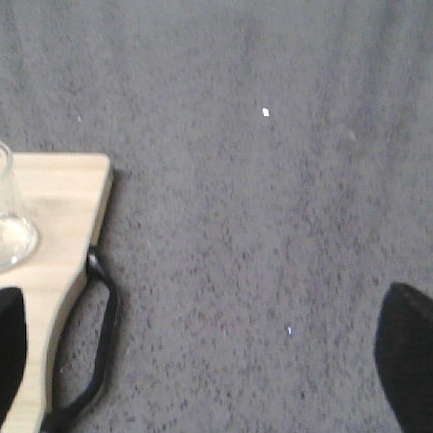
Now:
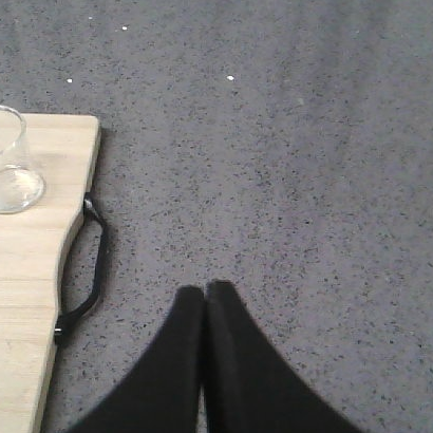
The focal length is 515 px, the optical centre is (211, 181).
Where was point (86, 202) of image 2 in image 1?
[89, 258]
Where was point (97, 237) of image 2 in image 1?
[103, 302]
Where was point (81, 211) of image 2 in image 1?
[84, 270]
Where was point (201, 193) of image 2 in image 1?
[235, 246]
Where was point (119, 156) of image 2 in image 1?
[134, 202]
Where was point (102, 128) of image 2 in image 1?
[115, 169]
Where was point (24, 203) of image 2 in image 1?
[12, 260]
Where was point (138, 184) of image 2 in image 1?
[157, 235]
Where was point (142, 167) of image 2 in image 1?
[161, 214]
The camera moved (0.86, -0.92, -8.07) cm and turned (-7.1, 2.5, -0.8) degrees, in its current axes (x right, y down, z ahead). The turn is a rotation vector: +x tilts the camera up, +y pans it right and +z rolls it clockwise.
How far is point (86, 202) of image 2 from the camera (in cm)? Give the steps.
Match in image 1: (89, 258)
Lens distortion: small
Without the rotation = (89, 258) rotated by (7.1, -2.5, 0.8) degrees = (66, 192)
Shift in x = 66 - 86 = -20 px
Pixels from centre = 66 - 211 = -145 px
Depth = (focal length * move right - pixels from centre * move ahead) / shift = (515 * 0.86 - (-145) * (-8.07)) / (-20) = (442.9 - 1170.15) / (-20) = -727.25 / (-20) = 36.4 cm
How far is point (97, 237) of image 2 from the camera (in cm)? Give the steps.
Match in image 1: (103, 302)
Lens distortion: small
Without the rotation = (103, 302) rotated by (7.1, -2.5, 0.8) degrees = (81, 235)
Shift in x = 81 - 97 = -16 px
Pixels from centre = 81 - 211 = -130 px
Depth = (focal length * move right - pixels from centre * move ahead) / shift = (515 * 0.86 - (-130) * (-8.07)) / (-16) = (442.9 - 1049.1) / (-16) = -606.2 / (-16) = 37.9 cm
